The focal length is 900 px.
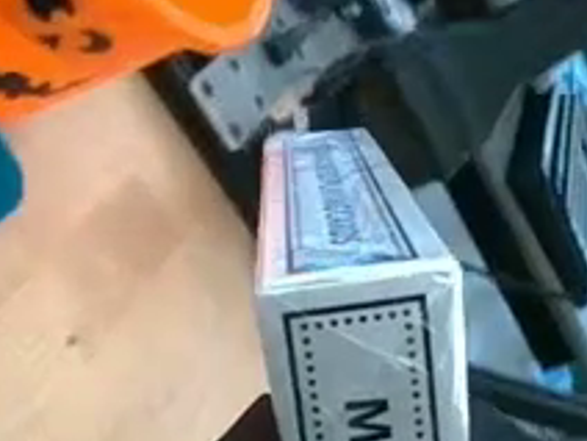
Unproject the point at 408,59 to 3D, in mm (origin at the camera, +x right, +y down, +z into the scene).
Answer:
(68, -95, 539)

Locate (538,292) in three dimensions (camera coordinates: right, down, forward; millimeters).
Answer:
(239, 71, 879)

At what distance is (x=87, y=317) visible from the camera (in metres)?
0.41

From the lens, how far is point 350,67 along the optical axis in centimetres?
56.7

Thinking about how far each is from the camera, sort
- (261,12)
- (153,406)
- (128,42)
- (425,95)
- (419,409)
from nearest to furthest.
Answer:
(419,409)
(128,42)
(261,12)
(153,406)
(425,95)

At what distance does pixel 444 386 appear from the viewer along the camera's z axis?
82mm

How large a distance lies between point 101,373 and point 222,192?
0.19 metres

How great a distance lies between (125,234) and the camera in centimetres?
46.6

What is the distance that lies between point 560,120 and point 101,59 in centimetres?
82.1

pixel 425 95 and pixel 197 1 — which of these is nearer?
pixel 197 1

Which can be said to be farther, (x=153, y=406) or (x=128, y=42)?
(x=153, y=406)

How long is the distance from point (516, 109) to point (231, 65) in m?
0.50

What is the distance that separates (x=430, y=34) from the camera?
0.55 metres

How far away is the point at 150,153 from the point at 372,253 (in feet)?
1.46

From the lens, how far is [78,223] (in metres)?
0.44

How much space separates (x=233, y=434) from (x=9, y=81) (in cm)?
29.1

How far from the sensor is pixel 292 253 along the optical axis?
8.8 centimetres

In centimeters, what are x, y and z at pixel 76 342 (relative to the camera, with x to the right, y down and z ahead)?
(-9.9, 5.5, 40.2)

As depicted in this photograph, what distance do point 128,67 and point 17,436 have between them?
0.15 metres

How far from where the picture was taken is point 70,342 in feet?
1.31

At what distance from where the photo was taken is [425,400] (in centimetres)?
8.2

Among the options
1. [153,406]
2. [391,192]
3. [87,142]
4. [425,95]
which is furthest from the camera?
[425,95]
